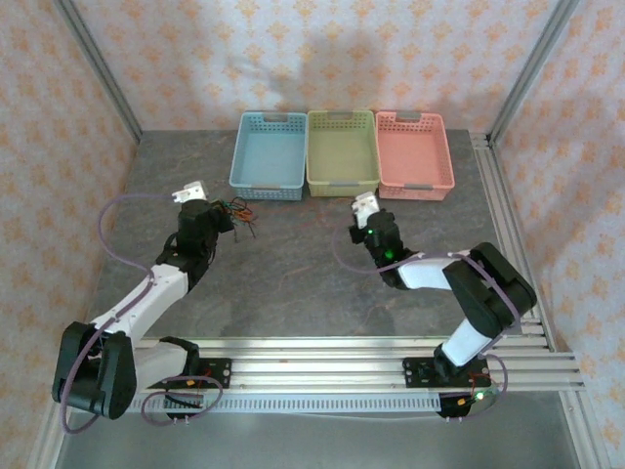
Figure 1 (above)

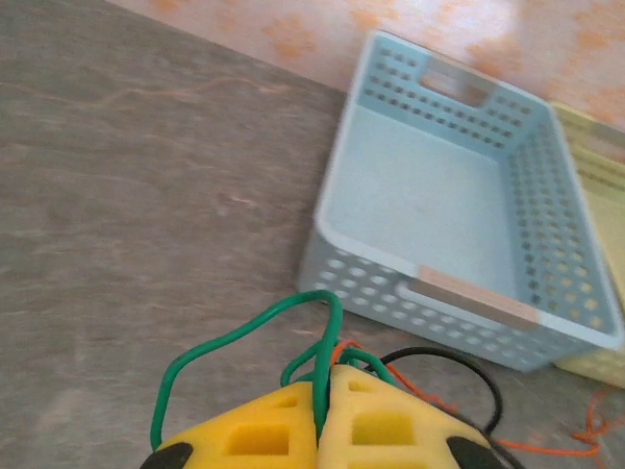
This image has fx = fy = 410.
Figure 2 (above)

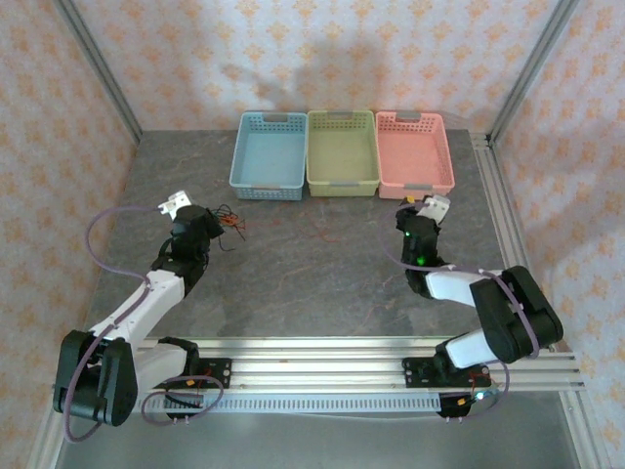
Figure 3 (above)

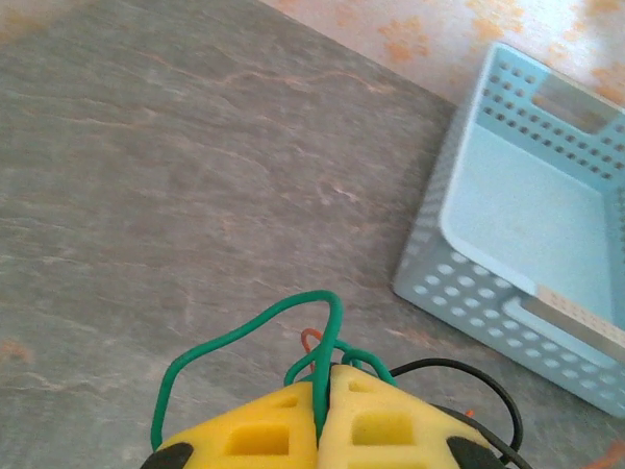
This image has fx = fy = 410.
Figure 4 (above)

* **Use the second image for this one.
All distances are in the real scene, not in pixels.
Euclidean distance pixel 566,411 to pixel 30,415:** 0.36 meters.
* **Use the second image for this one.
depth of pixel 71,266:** 0.26 meters.
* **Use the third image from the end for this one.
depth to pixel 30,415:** 0.21 meters.
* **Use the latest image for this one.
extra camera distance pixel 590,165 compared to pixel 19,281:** 0.21 meters.
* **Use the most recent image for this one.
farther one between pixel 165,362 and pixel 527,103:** Pixel 527,103.
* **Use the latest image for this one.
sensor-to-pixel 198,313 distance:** 0.25 meters.
